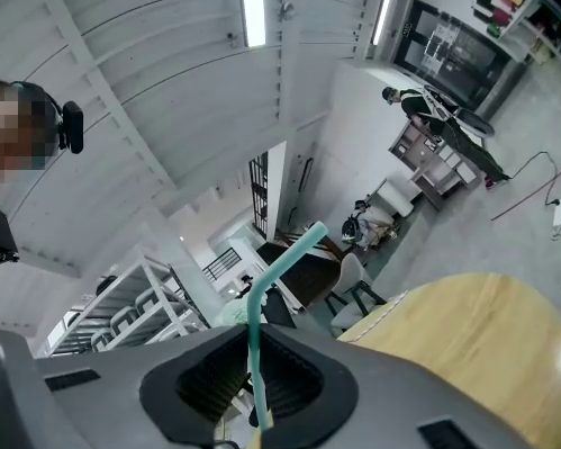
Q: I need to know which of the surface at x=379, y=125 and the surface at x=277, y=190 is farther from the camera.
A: Looks like the surface at x=277, y=190.
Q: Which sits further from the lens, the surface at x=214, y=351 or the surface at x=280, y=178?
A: The surface at x=280, y=178 is more distant.
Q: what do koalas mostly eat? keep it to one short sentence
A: koalas mostly eat eucalyptus leaves.
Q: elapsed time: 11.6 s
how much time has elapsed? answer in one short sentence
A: 11.6 seconds have elapsed.
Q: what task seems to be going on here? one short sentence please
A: a gripper seems to be picking up or moving a bent teal straw.
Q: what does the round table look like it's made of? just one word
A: wood
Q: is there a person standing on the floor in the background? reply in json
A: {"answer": "yes"}
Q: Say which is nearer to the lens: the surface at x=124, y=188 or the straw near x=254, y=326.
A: It looks like the straw near x=254, y=326 is nearer.
